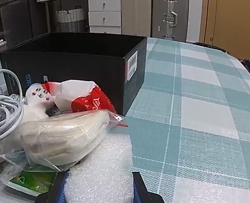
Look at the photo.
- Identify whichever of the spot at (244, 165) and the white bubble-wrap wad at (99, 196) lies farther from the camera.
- the spot at (244, 165)
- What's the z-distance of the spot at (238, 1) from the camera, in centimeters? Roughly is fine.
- 185 centimeters
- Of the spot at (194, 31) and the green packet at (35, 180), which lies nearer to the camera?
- the green packet at (35, 180)
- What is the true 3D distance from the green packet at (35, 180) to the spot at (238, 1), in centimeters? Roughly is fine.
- 258 centimeters
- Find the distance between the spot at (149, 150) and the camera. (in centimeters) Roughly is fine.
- 19 centimeters
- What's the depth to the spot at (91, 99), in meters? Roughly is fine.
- 0.17 meters
